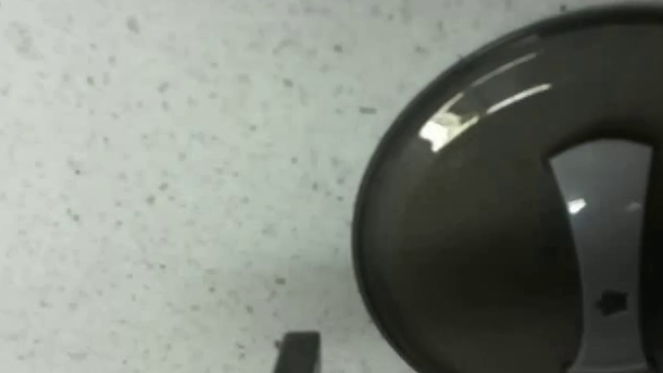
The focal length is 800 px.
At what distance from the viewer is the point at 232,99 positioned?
175mm

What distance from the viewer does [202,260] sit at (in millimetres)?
200

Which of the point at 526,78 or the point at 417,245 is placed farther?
the point at 417,245

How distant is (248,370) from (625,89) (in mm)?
125

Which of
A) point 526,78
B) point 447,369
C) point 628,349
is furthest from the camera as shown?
point 447,369

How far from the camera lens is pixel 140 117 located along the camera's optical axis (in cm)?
18.1

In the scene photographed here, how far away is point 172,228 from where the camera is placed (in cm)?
19.6

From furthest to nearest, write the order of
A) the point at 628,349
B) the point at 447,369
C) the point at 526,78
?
the point at 447,369
the point at 628,349
the point at 526,78

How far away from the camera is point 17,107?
18.4 cm

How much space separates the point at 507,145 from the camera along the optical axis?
16.2 cm

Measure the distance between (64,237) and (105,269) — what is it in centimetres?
1.3

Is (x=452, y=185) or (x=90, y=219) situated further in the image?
(x=90, y=219)

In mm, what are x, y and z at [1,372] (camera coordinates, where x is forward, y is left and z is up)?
(234, 96, -54)

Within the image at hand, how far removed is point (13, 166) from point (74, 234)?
0.070 feet

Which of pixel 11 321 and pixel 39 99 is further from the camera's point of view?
pixel 11 321

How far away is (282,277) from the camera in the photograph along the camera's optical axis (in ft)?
0.655

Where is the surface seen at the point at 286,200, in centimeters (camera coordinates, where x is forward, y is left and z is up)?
(18.7, 1.0, -0.3)

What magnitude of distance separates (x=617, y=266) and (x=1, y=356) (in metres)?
0.170

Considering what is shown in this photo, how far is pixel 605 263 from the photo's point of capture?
164 mm

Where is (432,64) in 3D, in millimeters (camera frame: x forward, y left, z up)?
(164, -21, 25)

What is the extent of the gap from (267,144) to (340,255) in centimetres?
3.4

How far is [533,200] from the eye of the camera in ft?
0.549

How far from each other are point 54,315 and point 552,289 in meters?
0.132
